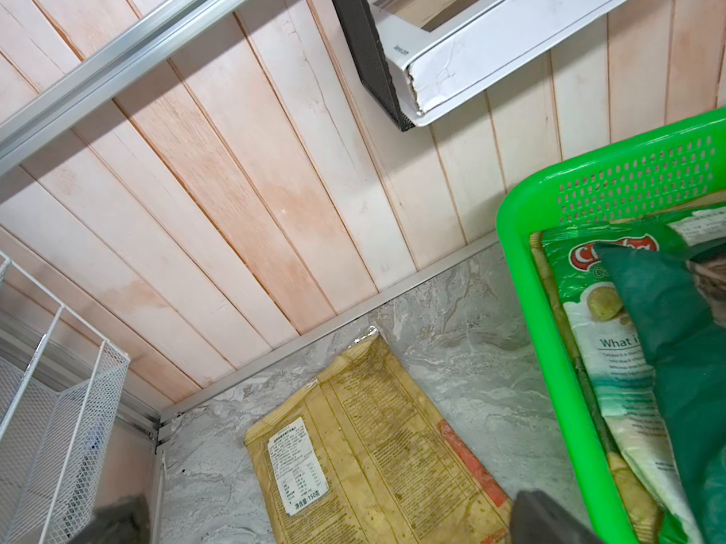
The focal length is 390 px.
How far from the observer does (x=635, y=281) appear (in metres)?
0.32

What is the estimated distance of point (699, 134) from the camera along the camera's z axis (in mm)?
375

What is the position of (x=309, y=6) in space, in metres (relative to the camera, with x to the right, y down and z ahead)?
(-0.052, -0.229, 0.361)

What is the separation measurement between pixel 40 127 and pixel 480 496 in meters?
0.48

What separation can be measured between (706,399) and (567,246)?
16.6 centimetres

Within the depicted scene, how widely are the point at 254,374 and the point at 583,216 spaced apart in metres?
0.44

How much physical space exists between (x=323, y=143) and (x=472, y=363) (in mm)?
278

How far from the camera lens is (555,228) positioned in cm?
41.0

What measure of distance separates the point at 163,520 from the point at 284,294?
305 mm

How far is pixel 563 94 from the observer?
46.9 cm

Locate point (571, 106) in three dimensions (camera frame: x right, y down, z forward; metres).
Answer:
(0.240, -0.180, 0.479)

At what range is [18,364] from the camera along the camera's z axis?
1.406ft

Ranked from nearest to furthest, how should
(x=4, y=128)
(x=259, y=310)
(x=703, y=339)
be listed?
(x=703, y=339), (x=4, y=128), (x=259, y=310)

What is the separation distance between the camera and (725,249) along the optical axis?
12.38 inches

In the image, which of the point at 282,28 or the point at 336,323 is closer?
the point at 282,28

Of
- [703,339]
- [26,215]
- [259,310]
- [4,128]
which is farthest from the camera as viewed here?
[259,310]

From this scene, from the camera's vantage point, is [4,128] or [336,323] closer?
[4,128]

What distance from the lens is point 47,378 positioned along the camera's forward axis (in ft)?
1.49

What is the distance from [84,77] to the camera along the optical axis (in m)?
0.31

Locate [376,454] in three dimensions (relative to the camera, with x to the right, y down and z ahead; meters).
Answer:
(0.012, 0.175, 0.389)

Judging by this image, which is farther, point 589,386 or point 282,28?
point 282,28

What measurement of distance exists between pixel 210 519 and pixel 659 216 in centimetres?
55.8

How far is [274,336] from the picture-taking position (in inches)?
22.22
